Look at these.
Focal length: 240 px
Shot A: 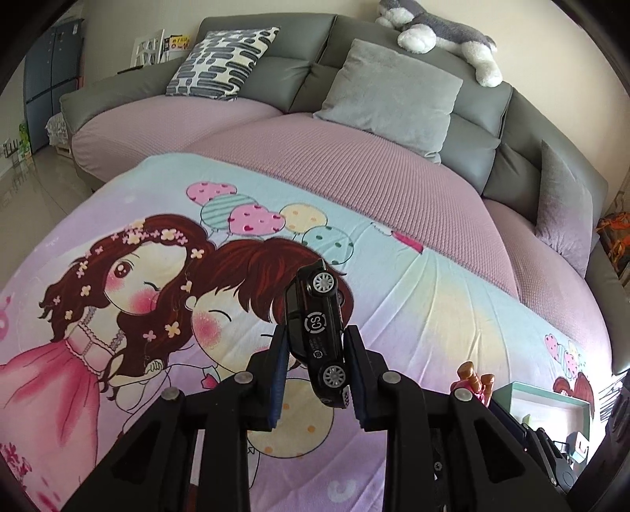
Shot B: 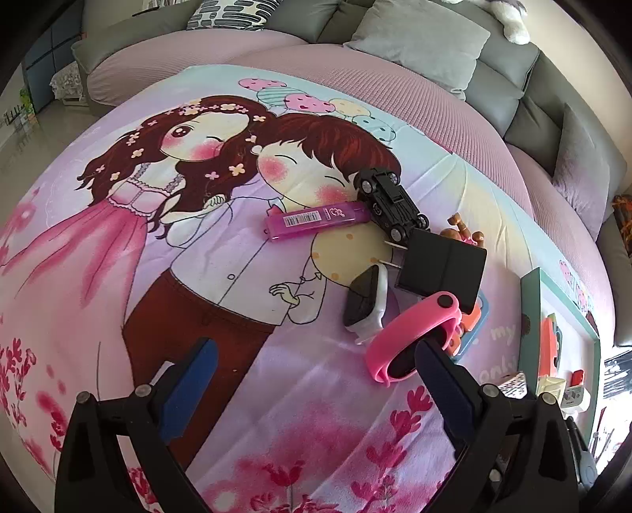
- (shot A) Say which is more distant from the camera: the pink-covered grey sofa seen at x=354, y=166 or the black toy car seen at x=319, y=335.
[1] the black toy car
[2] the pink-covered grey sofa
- [2] the pink-covered grey sofa
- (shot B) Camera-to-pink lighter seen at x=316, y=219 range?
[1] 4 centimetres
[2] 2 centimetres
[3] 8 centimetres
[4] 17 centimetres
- [4] 17 centimetres
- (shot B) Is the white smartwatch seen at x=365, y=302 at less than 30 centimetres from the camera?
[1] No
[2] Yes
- [2] Yes
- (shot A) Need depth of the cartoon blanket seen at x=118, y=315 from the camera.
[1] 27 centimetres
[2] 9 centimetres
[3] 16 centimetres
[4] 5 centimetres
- [3] 16 centimetres
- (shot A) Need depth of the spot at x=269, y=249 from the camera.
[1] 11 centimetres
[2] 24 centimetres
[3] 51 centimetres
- [2] 24 centimetres
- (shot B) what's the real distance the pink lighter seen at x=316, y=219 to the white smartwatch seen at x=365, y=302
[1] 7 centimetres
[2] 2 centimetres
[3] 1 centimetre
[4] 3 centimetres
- [1] 7 centimetres
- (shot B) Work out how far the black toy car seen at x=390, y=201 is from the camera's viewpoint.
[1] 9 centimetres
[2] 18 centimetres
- [2] 18 centimetres
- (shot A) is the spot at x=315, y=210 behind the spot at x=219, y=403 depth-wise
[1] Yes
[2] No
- [1] Yes
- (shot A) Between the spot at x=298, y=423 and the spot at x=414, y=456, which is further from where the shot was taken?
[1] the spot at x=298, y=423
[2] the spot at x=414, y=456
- [1] the spot at x=298, y=423
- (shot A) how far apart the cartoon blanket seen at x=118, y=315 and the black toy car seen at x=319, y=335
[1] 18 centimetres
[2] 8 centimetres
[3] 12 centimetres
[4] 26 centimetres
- [1] 18 centimetres
